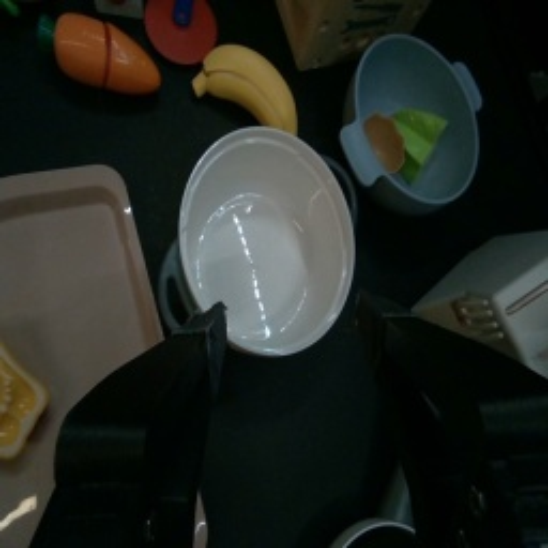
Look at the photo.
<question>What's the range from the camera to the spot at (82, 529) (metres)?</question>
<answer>That's 0.065 m.</answer>
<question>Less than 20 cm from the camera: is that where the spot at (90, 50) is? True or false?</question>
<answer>False.</answer>
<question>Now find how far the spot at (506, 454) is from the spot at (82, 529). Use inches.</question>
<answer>Around 3.4 in.</answer>
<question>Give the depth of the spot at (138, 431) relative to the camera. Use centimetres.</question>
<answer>It's 7.1 cm away.</answer>
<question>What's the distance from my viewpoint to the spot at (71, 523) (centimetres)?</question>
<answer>Around 6.6 cm.</answer>
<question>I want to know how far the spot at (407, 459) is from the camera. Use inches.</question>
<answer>Maybe 4.2 in.</answer>
